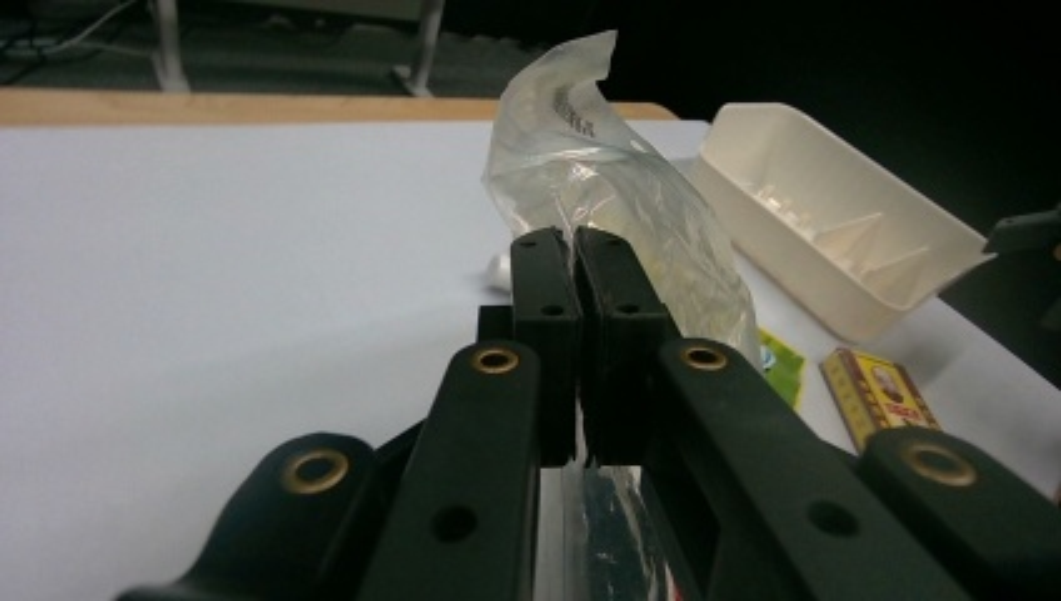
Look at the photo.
1. In the real world, how long is the box at (852, 241)?
Roughly 235 millimeters at its longest.
